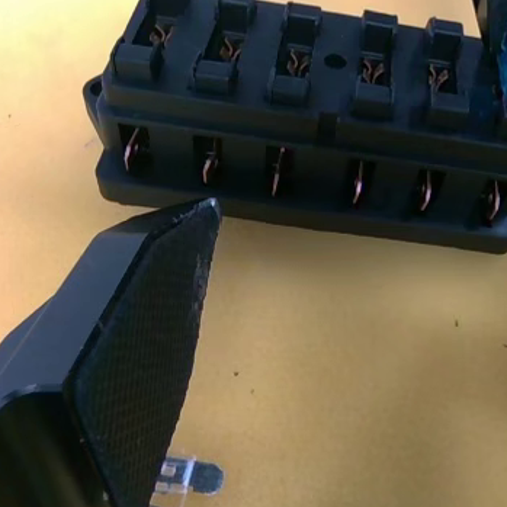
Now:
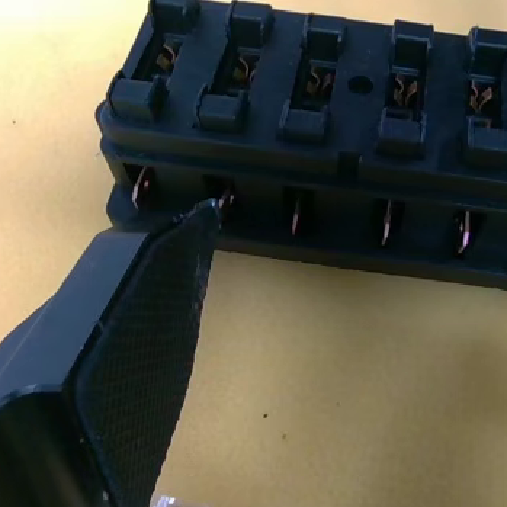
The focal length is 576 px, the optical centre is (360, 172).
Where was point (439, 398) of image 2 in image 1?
[401, 354]
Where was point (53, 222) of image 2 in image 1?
[47, 205]
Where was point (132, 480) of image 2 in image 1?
on the gripper
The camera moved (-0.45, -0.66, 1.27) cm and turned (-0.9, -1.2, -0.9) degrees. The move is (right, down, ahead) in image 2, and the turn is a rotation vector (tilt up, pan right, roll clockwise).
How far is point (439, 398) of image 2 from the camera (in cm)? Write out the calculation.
Same point in image 1: (401, 354)
Lens distortion: small
With the camera's turn undone = (401, 354) rotated by (0.9, 1.2, 0.9) degrees = (410, 345)
Parallax in y = 345 − 398 = -53 px
Pixels from centre = 345 − 172 = 173 px
Depth = (focal length × move down − pixels from centre × move ahead) / parallax = (576 × (-0.66) − 173 × 1.27) / (-53) = (-380.16 − 219.71) / (-53) = -599.87 / (-53) = 11.3 cm
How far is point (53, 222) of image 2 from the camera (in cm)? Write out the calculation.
Same point in image 1: (47, 205)
Lens distortion: small
With the camera's turn undone = (47, 205) rotated by (0.9, 1.2, 0.9) degrees = (62, 191)
Parallax in y = 191 − 222 = -31 px
Pixels from centre = 191 − 172 = 19 px
Depth = (focal length × move down − pixels from centre × move ahead) / parallax = (576 × (-0.66) − 19 × 1.27) / (-31) = (-380.16 − 24.13) / (-31) = -404.29 / (-31) = 13.0 cm
